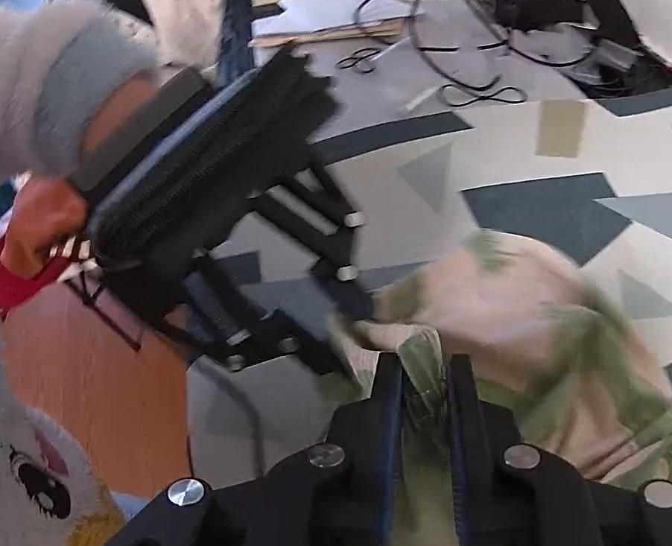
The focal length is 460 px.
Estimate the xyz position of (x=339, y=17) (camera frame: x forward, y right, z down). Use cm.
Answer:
(47.2, -0.7, -28.9)

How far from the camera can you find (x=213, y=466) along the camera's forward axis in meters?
0.236

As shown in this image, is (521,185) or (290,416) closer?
(290,416)

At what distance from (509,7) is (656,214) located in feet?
1.002

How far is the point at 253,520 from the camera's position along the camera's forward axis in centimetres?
6.4

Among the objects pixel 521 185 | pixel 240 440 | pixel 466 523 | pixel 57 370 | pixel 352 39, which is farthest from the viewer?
pixel 57 370

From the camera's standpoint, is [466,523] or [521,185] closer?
[466,523]

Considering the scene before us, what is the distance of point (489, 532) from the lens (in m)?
0.064

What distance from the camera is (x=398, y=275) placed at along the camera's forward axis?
0.280 metres

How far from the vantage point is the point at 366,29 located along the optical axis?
1.454 feet

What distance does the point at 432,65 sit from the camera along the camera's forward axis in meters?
0.388

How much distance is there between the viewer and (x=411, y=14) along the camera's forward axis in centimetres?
45.8

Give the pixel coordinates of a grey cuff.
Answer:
[87,99]

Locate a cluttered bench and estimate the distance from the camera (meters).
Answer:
(430,32), 0.430 meters

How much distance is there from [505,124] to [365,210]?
141 mm

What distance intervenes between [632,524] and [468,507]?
0.028 meters

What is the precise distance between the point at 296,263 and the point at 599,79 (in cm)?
36.8

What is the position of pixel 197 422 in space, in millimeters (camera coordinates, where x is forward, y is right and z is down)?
(252, -83, 86)

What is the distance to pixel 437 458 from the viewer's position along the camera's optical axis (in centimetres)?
14.4
